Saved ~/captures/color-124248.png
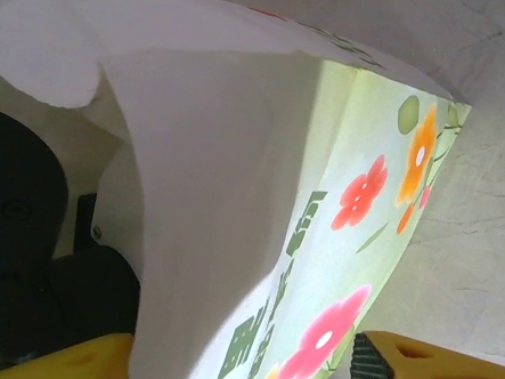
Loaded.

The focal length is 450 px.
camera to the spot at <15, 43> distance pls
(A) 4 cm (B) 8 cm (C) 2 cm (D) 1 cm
(B) 8 cm
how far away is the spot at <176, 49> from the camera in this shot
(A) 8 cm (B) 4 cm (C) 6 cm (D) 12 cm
(A) 8 cm
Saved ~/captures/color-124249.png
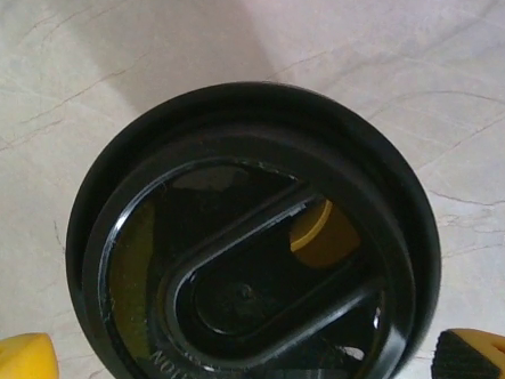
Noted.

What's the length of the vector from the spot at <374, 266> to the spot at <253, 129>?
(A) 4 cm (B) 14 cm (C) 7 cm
(A) 4 cm
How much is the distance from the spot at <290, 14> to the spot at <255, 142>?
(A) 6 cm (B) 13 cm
(B) 13 cm
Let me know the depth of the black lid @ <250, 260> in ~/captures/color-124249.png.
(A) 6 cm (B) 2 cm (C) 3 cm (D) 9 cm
(D) 9 cm
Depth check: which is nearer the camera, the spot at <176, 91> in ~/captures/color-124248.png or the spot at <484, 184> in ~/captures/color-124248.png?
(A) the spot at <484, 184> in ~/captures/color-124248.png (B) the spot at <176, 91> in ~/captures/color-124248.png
(B) the spot at <176, 91> in ~/captures/color-124248.png
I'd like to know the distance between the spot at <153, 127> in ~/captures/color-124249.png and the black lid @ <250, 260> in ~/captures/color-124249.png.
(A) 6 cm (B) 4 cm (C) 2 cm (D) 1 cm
(B) 4 cm
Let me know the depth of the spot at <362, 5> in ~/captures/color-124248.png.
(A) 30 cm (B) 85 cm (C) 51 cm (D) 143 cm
(A) 30 cm
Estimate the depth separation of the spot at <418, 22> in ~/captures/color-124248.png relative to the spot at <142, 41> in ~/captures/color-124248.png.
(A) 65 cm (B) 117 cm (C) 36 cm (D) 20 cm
(D) 20 cm
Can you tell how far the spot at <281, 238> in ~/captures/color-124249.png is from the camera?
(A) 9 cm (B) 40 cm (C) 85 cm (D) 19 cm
(A) 9 cm
